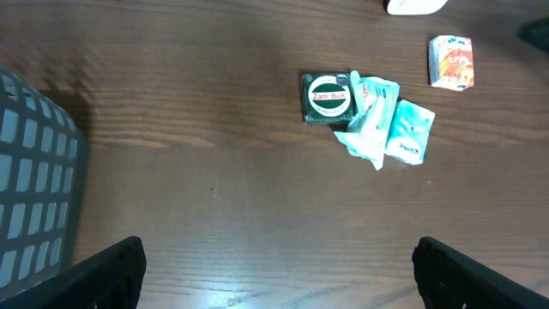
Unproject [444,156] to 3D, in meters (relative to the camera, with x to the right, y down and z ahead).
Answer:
(0.239, 0.002, 0.392)

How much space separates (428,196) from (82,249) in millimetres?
445

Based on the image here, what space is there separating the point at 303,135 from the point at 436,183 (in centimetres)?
19.7

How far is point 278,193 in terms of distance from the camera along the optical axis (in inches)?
14.22

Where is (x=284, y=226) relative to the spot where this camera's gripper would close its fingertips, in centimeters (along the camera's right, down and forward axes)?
(1.1, 5.6, 26.0)

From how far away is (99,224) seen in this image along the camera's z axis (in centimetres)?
33.4

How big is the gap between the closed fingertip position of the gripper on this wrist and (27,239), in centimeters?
26.0

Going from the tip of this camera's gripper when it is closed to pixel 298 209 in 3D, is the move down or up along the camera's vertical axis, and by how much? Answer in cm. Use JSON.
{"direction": "down", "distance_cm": 3.7}

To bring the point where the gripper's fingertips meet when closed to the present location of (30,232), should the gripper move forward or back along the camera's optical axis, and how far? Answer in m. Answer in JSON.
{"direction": "forward", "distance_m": 0.144}

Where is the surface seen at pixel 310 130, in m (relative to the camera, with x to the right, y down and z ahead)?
(0.047, -0.033, 0.379)

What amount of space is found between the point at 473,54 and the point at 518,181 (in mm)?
200

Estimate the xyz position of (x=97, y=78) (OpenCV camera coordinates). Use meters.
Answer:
(-0.235, -0.101, 0.361)

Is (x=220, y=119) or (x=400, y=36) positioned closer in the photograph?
(x=220, y=119)

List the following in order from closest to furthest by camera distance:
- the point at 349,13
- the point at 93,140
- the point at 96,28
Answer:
the point at 93,140 → the point at 96,28 → the point at 349,13

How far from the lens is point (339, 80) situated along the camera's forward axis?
0.37 metres

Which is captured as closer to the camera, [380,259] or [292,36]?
[380,259]

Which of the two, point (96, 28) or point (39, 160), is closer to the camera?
point (39, 160)

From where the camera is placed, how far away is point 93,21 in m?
0.37

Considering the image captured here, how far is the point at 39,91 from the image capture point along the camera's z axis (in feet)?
1.15

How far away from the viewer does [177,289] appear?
1.086 feet

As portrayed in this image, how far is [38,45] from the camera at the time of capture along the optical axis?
0.36m

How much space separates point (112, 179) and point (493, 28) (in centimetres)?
60.1

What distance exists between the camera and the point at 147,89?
0.37 m

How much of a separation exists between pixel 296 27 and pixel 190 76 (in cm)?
16.7

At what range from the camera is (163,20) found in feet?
1.26

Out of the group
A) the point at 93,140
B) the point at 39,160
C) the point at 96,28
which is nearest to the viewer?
the point at 39,160

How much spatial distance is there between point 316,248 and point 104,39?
39.4 centimetres
